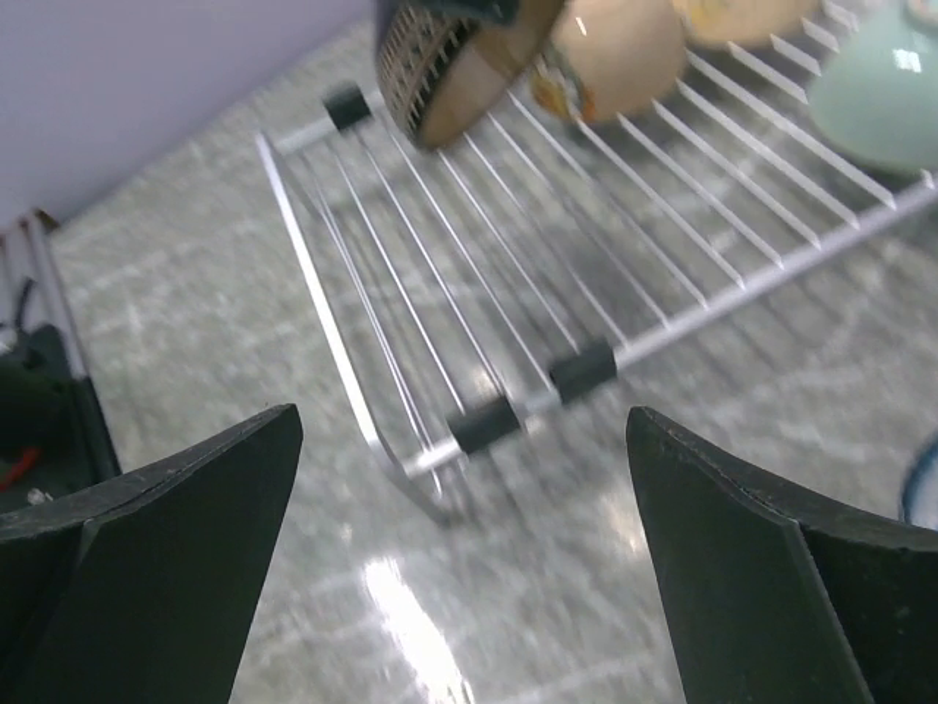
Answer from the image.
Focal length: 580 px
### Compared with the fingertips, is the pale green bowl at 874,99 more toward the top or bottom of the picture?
The pale green bowl at 874,99 is closer to the top edge than the fingertips.

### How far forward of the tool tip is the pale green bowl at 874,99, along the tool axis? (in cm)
The axial distance from the jaws to the pale green bowl at 874,99 is 22.1 centimeters.

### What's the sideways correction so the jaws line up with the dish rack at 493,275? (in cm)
Relative to the jaws, the side-to-side position of the dish rack at 493,275 is 1.3 centimeters right.

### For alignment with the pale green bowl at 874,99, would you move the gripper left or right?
To bring the tool in line with the pale green bowl at 874,99, nudge it right.

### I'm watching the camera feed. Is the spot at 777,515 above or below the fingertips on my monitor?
The spot at 777,515 appears below the fingertips in the photo.

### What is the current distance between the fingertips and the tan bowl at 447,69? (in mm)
From the fingertips, the distance to the tan bowl at 447,69 comes to 158 millimeters.

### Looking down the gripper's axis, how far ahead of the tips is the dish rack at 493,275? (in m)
Along the gripper's pointing direction, the dish rack at 493,275 lies ahead of the fingertips by 0.224 meters.

